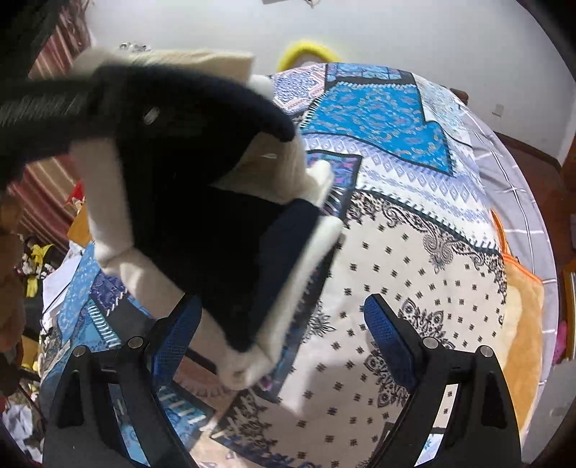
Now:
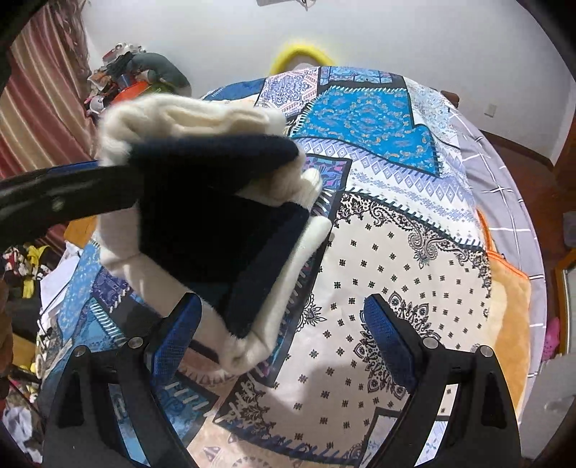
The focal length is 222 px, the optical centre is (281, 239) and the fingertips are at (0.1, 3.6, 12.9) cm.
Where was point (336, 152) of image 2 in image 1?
[345, 149]
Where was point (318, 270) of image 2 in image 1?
[326, 275]
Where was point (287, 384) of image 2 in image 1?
[291, 400]
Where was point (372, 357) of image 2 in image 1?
[383, 369]
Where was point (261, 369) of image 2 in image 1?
[263, 383]
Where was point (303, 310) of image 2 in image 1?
[310, 319]
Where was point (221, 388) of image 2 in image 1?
[219, 402]
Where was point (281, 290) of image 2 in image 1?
[288, 298]
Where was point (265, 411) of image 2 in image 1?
[266, 427]
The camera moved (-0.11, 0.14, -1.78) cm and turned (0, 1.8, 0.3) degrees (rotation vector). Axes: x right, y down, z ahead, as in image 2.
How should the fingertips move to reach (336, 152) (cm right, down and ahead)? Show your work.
In image 1: (345, 149)
Lens distortion: small
Without the rotation = (345, 149) rotated by (0, -1.8, -0.3) degrees = (337, 149)
Disparity in y = 149 - 152 = -3 px, too small to triangulate
Depth ≈ 28.5 cm
Right of the camera ≈ 7.5 cm
Down from the camera ≈ -12.0 cm
From the fingertips = (right, down, depth) - fingertips = (7.5, -12.0, 28.5) - (0.1, 3.6, 12.9) = (7.4, -15.6, 15.6) cm
Would the fingertips close on that exact spot? no
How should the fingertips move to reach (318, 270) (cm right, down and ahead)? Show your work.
In image 1: (326, 275)
Lens distortion: small
Without the rotation = (326, 275) rotated by (0, -1.8, -0.3) degrees = (319, 275)
Disparity in y = 275 - 270 = 5 px, too small to triangulate
Depth ≈ 20.1 cm
Right of the camera = (x - centre x) × depth / focal length = (318 - 281) × 20.1 / 222 = 3.4 cm
Down from the camera = (y - centre y) × depth / focal length = (270 - 239) × 20.1 / 222 = 2.8 cm
From the fingertips = (right, down, depth) - fingertips = (3.4, 2.8, 20.1) - (0.1, 3.6, 12.9) = (3.3, -0.8, 7.2) cm
Would the fingertips close on that exact spot? no
